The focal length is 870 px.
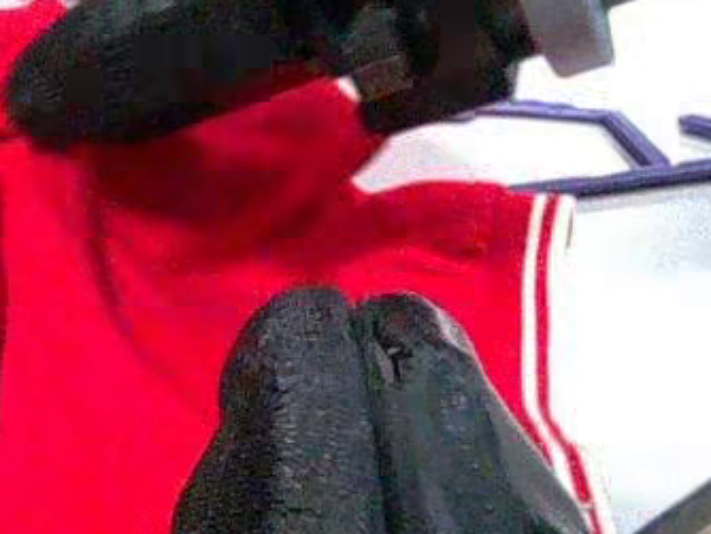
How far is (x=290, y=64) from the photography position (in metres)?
0.157

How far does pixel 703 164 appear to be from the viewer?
0.913ft

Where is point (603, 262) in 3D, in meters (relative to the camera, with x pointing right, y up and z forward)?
(0.068, 0.001, 0.247)

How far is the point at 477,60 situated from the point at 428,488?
0.105m

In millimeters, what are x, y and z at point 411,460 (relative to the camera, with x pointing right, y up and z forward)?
(4, -14, 64)

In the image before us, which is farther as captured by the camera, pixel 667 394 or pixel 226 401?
pixel 667 394

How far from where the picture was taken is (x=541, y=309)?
8.18 inches

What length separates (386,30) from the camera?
0.147 metres

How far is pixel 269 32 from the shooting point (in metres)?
0.153

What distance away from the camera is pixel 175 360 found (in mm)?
157

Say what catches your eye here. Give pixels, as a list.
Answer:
- purple hanger (654,158)

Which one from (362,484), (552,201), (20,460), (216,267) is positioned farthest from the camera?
(552,201)

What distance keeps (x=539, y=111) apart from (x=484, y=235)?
11.8 cm

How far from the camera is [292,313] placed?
8.2 centimetres

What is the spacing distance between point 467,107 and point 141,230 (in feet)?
0.241

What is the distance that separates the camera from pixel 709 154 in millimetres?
294

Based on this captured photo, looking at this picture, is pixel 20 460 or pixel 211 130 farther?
pixel 211 130

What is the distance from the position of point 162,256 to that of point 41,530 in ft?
0.226
